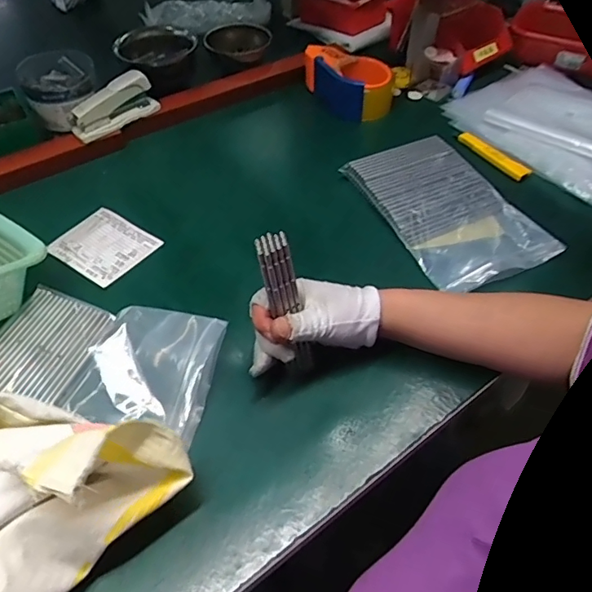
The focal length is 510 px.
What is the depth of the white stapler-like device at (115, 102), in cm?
71.6
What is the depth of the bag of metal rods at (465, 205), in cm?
60.9
